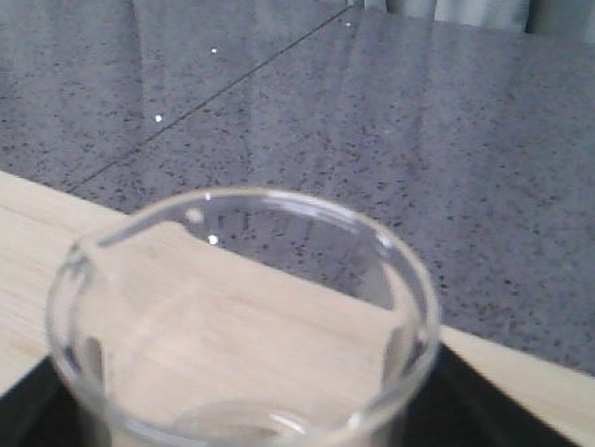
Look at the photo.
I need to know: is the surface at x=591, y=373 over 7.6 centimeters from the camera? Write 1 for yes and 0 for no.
1
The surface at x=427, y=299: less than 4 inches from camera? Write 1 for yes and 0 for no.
0
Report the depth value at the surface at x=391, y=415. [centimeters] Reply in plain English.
The surface at x=391, y=415 sits 12.7 centimeters from the camera.
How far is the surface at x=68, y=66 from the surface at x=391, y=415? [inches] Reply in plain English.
The distance of the surface at x=68, y=66 from the surface at x=391, y=415 is about 11.6 inches.
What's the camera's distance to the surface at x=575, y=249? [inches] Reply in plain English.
The z-distance from the camera to the surface at x=575, y=249 is 9.1 inches.
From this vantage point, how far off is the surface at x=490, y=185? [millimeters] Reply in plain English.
Looking through the camera, the surface at x=490, y=185 is about 266 millimeters away.
